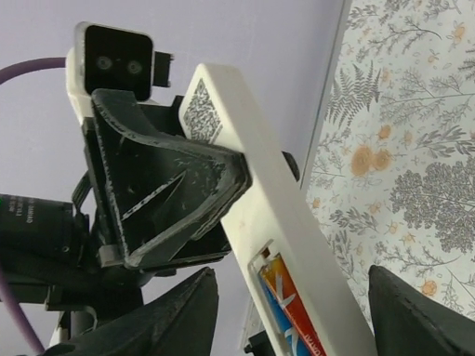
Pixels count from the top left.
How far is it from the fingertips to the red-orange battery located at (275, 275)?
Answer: 0.006 m
